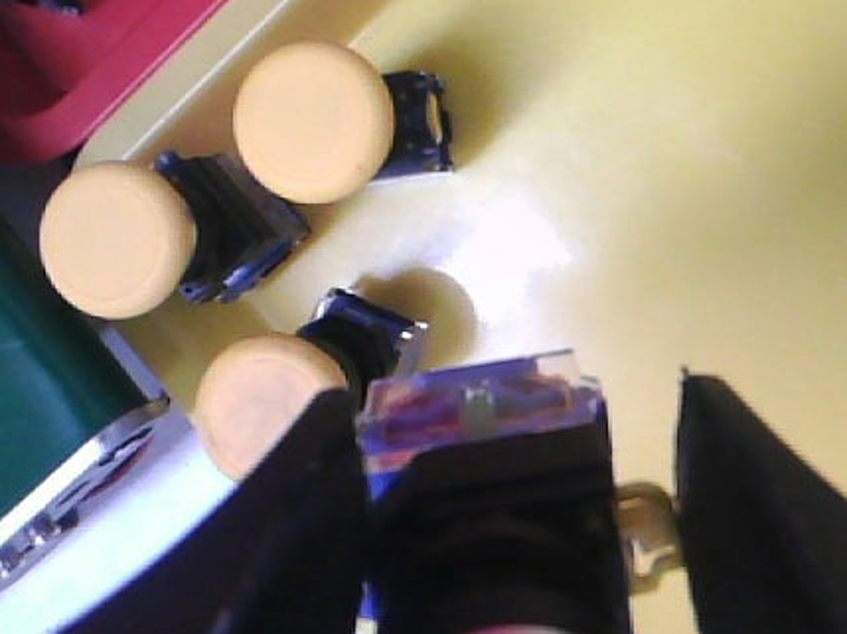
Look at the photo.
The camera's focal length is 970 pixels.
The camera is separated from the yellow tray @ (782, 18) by 0.28 meters.
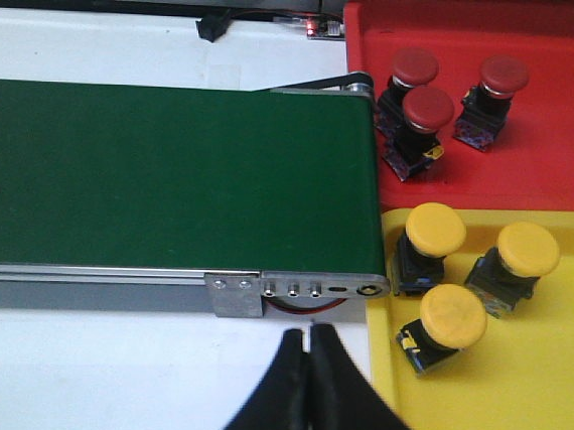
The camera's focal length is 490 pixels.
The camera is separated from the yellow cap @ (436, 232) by 0.31 meters.
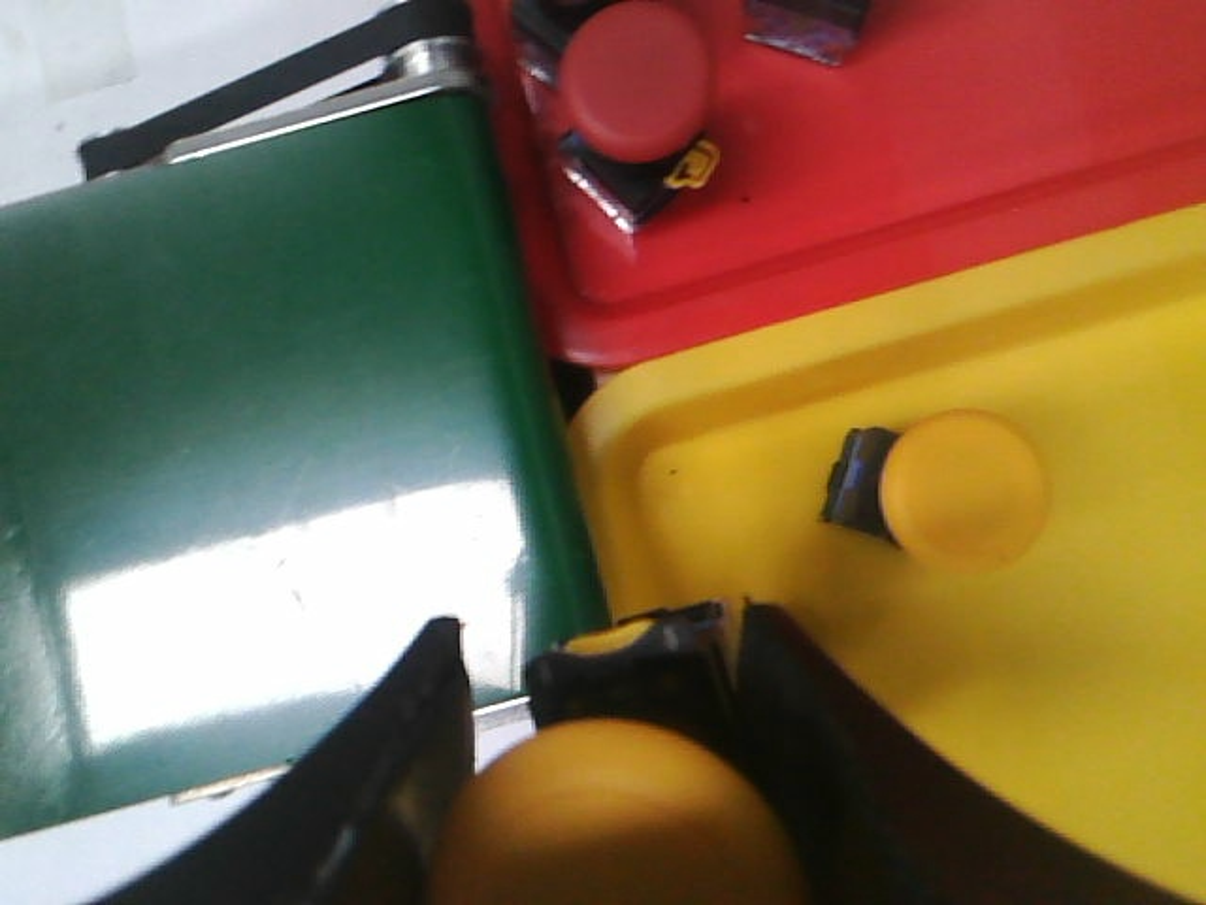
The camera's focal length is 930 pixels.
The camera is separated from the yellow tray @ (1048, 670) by 0.28 meters.
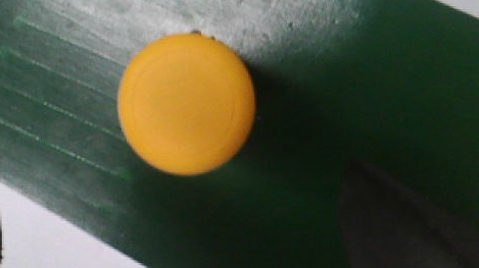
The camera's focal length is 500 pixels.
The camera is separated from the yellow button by 0.14 meters.
